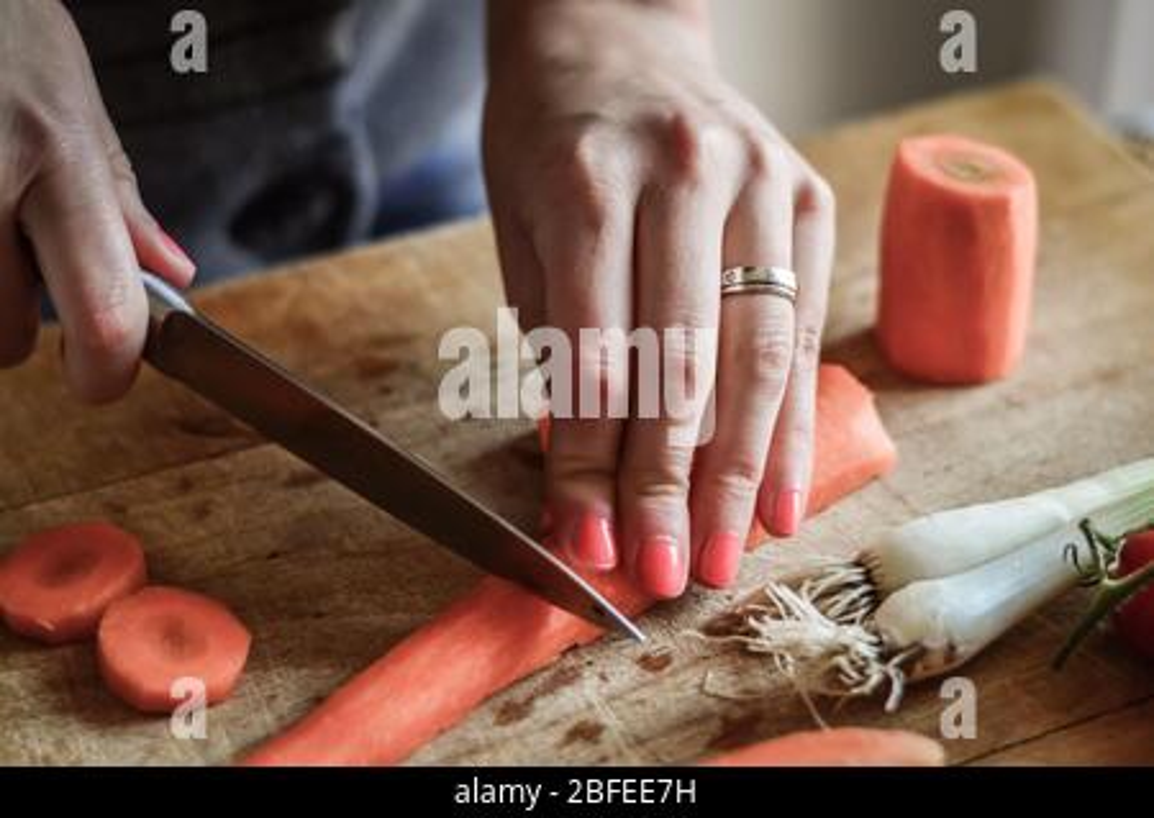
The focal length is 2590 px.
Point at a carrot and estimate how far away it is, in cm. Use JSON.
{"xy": [524, 624], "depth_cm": 61.6}
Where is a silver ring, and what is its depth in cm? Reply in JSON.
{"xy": [760, 280], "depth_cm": 64.9}
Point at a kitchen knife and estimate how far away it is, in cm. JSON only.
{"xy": [357, 452], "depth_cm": 62.6}
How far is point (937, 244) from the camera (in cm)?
70.0
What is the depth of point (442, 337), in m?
0.735
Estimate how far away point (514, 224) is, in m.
0.675
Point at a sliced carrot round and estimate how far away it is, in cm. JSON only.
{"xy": [170, 647], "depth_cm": 61.7}
